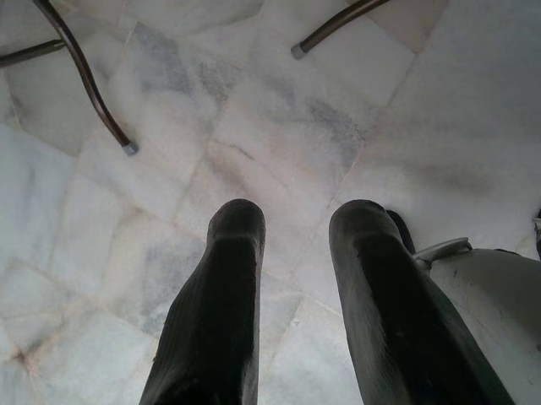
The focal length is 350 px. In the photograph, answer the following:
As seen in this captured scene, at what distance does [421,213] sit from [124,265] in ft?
1.961

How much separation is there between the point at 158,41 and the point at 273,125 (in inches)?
11.70

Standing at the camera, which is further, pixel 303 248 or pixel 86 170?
pixel 86 170

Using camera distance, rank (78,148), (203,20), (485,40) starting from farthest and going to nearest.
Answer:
1. (78,148)
2. (203,20)
3. (485,40)

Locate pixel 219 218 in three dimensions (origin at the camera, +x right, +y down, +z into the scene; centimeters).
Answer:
(-1.7, 0.5, 11.1)

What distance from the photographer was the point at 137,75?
2.377 ft

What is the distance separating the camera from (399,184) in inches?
24.34

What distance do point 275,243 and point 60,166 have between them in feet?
1.673

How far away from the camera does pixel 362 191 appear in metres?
0.631

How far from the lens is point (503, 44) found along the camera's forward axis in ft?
1.910

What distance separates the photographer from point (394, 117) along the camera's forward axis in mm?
618

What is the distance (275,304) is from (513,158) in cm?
48.7

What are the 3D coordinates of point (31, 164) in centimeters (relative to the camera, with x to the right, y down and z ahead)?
(-54.4, -8.9, 79.9)

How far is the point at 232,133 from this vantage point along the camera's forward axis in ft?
2.231

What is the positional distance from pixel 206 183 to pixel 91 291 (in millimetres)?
360

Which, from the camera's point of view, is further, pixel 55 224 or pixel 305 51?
pixel 55 224

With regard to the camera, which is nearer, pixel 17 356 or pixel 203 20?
pixel 203 20

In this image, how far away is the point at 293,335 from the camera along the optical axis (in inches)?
26.44

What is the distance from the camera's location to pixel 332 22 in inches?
23.73

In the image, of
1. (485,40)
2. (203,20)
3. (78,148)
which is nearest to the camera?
(485,40)

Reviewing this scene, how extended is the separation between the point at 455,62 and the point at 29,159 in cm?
89.8

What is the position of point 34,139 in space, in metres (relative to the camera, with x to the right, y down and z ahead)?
(-0.538, -0.145, 0.797)

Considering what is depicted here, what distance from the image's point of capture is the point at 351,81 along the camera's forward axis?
0.632m
